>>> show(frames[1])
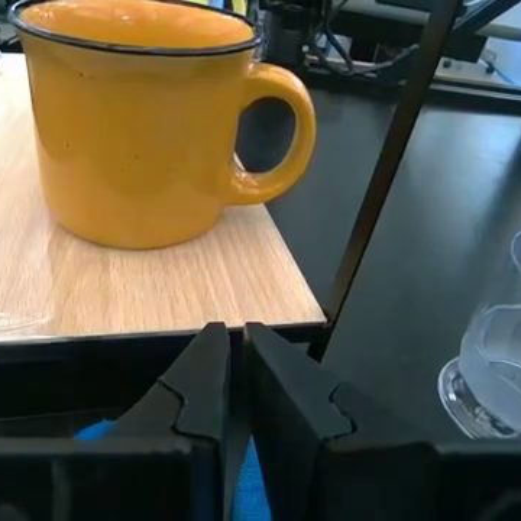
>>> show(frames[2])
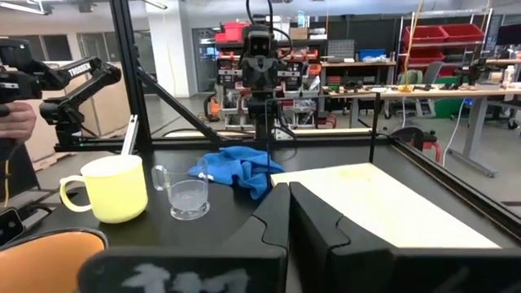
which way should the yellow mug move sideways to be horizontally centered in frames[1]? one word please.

right

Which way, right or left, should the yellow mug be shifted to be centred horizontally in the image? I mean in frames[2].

right

